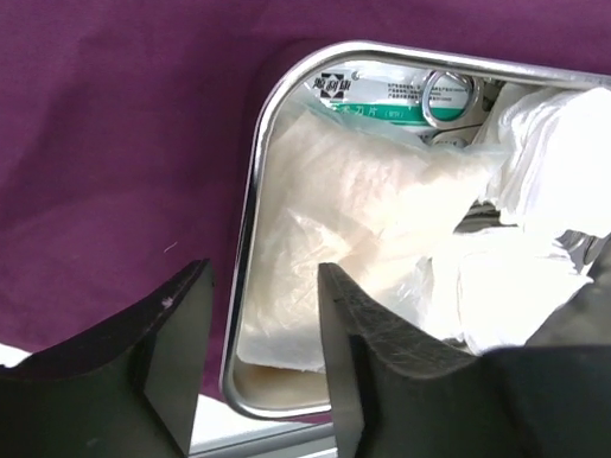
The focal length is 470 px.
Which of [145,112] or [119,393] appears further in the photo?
[145,112]

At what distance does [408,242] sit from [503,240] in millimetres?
74

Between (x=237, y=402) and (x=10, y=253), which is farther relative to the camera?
(x=237, y=402)

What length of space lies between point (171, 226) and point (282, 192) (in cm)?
5.4

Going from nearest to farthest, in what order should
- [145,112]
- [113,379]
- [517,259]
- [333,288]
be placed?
[113,379] < [333,288] < [145,112] < [517,259]

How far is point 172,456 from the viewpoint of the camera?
3.68 inches

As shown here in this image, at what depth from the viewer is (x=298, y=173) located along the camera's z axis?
0.523 ft

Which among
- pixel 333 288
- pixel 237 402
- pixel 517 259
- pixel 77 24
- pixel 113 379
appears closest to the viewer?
pixel 113 379

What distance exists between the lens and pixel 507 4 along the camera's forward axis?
18.0 centimetres

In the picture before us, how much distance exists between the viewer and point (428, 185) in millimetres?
164

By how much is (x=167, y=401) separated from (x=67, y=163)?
10.9 centimetres

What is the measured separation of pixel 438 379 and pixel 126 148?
15.0cm

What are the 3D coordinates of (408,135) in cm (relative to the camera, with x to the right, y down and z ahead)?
(3.9, -3.5, 17.8)

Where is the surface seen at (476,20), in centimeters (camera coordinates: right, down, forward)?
(6.6, -8.1, 18.0)

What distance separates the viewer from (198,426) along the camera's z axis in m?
0.262

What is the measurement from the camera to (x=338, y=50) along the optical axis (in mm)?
129

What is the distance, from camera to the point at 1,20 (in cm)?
13.2

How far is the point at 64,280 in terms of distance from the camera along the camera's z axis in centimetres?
18.5

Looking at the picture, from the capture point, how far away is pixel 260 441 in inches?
11.28

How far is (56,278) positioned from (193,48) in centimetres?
10.8

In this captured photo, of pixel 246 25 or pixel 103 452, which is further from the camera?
pixel 246 25

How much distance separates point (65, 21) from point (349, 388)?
13.6cm

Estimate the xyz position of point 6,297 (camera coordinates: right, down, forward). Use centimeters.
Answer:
(-12.2, 2.8, 18.2)
